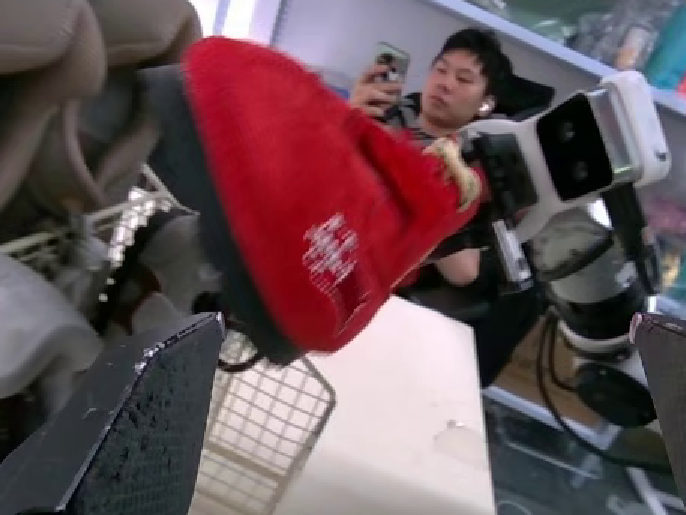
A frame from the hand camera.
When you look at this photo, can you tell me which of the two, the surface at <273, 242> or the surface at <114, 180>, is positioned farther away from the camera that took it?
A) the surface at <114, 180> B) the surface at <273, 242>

A

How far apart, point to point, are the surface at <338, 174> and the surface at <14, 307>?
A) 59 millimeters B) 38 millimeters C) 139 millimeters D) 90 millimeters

D

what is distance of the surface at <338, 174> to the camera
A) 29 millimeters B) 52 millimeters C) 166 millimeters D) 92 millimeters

C

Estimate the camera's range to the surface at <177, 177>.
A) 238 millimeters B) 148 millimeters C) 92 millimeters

B

